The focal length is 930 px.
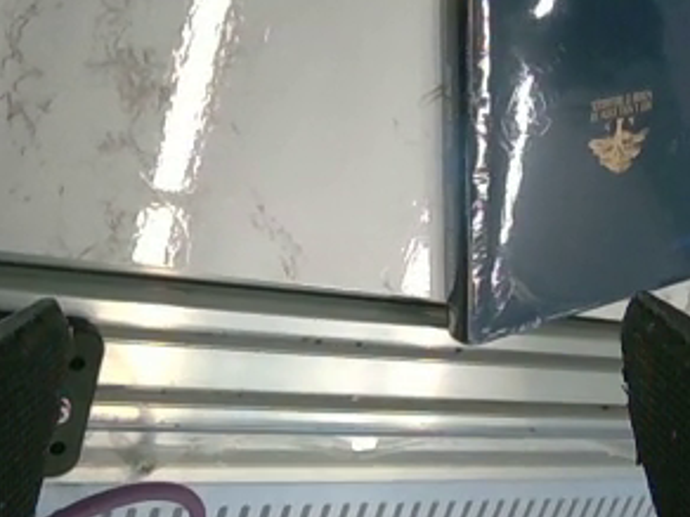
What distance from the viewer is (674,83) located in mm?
419

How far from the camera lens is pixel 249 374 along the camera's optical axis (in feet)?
1.377

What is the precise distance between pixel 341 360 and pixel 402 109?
0.122 m

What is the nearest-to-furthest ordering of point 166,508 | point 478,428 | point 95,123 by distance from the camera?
point 95,123, point 166,508, point 478,428

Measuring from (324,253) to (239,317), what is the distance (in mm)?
46

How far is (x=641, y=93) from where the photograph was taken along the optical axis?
1.356 ft

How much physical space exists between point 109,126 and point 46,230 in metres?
0.048

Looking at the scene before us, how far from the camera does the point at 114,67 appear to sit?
0.338m

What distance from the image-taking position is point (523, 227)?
1.376 ft

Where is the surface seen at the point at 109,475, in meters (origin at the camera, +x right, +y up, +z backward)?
(-0.102, -0.094, -0.410)

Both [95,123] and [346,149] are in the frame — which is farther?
[346,149]

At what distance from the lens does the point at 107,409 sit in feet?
1.301

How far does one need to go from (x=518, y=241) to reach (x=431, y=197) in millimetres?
45

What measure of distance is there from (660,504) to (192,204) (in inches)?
10.64

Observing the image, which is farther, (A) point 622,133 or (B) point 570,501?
(B) point 570,501

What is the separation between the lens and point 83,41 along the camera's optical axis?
330 mm

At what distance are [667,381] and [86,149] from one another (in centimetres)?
26.8

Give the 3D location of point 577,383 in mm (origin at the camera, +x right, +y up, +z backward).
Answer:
(127, -68, -510)

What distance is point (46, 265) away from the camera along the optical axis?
1.197 ft

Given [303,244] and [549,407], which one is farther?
[549,407]

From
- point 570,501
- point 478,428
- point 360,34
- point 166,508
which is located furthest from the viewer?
point 570,501

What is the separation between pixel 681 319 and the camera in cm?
12.9

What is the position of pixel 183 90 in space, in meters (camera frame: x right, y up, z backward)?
(-0.062, 0.065, -0.352)
